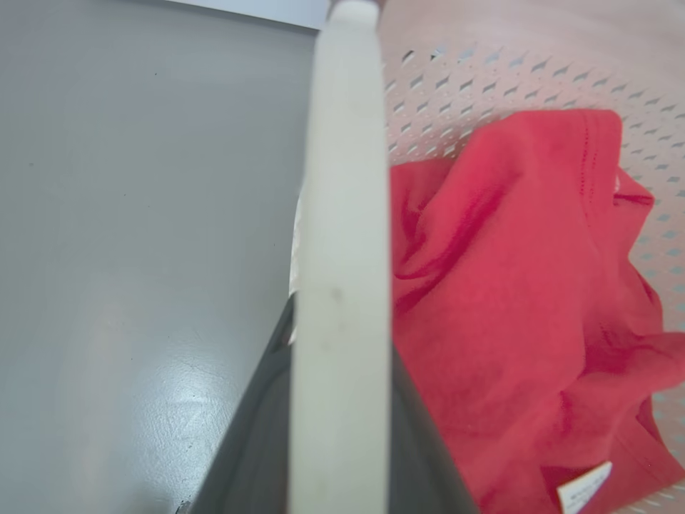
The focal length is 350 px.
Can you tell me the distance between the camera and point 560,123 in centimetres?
17.0

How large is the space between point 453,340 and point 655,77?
0.164m

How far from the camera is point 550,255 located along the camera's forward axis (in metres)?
0.147

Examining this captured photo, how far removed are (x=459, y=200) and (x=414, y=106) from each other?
0.163 ft

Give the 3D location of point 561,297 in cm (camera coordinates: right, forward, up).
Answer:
(8.6, 13.7, -1.6)

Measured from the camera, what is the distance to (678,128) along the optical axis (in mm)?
185

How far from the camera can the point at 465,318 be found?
0.134m

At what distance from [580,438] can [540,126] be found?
140 mm

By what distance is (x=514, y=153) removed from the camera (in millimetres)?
161

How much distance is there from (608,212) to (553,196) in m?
0.048

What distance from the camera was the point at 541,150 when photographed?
167mm

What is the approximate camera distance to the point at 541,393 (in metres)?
0.127

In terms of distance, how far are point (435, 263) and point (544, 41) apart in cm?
10.9

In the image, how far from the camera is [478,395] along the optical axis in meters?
0.129

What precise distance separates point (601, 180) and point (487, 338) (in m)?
0.114

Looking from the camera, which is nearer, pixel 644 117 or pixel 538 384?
pixel 538 384

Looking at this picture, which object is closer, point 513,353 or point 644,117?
point 513,353

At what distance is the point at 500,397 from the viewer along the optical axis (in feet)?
0.419

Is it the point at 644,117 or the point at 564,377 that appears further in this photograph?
the point at 644,117

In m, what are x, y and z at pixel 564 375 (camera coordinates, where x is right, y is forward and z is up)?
(0.082, 0.128, -0.043)

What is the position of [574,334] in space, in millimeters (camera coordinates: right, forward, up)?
(88, 133, -30)
